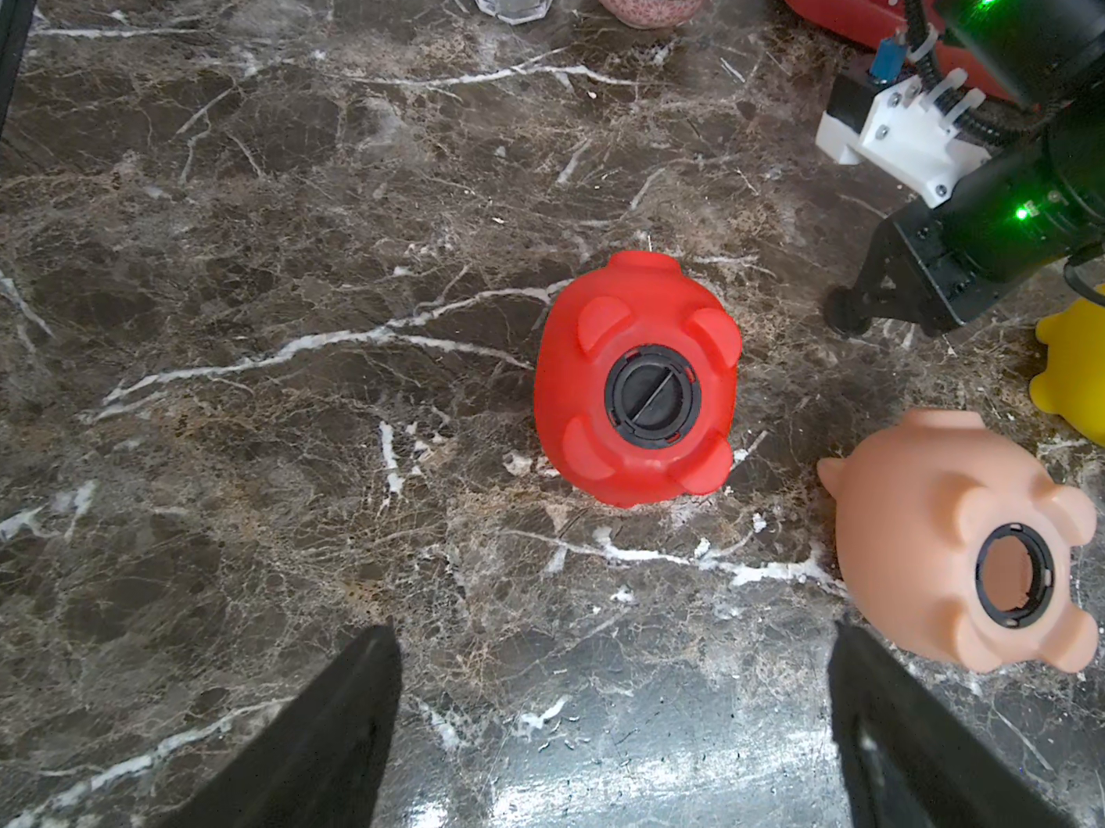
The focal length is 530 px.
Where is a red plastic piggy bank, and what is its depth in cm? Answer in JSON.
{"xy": [638, 360], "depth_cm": 23.4}
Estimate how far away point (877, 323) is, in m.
0.377
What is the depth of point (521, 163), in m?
0.364
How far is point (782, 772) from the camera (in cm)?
28.9
